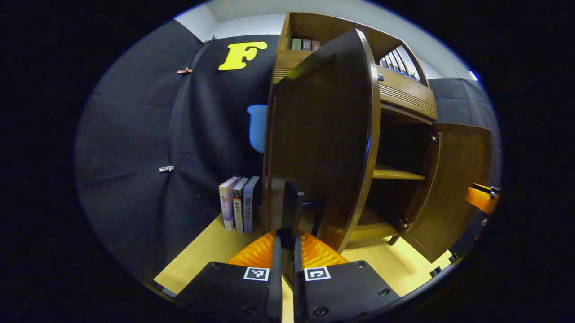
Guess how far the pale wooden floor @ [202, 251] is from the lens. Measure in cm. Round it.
38 centimeters.
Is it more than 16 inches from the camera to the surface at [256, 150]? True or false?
True.
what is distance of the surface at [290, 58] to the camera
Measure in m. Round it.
0.30 meters.
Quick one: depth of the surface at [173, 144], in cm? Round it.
68 centimeters.
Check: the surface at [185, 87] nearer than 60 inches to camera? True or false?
True.
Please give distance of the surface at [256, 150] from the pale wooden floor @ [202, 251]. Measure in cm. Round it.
65 centimeters.
